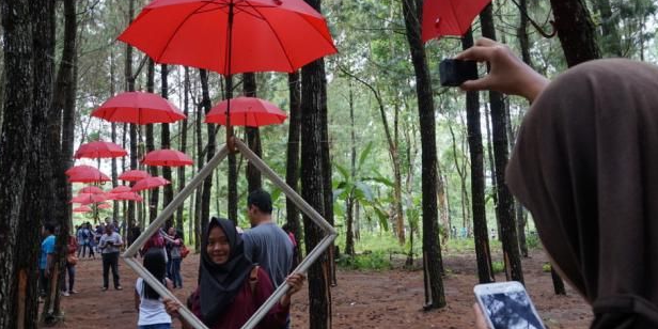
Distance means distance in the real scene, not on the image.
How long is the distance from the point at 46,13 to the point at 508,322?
6923 mm

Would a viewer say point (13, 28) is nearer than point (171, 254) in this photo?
Yes

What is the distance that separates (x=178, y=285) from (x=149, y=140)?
641 centimetres

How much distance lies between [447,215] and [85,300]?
95.1 ft

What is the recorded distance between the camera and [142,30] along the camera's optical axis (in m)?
4.49

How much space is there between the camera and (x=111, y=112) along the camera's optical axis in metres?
10.00

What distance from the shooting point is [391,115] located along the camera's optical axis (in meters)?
36.4

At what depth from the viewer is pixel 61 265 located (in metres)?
10.1

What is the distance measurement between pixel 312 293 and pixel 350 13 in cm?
1366

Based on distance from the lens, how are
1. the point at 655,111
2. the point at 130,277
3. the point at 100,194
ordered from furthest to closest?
the point at 100,194 > the point at 130,277 > the point at 655,111

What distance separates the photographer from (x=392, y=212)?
28.7m

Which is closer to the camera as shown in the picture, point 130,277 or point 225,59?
point 225,59

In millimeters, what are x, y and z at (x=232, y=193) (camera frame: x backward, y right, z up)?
(-14895, -2700, -821)

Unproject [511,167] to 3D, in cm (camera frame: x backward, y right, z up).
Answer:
(-97, 32, -1)

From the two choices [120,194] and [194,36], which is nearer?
[194,36]

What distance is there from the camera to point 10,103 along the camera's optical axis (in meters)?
4.71

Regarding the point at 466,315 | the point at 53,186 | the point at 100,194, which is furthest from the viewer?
the point at 100,194

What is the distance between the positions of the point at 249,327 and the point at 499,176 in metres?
8.24

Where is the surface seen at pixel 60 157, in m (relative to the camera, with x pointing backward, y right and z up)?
(-10.33, -5.25, 0.14)

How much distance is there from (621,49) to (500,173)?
1026 cm

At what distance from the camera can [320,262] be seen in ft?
23.8

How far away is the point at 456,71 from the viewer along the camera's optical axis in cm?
164

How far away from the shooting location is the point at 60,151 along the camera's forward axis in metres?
10.3
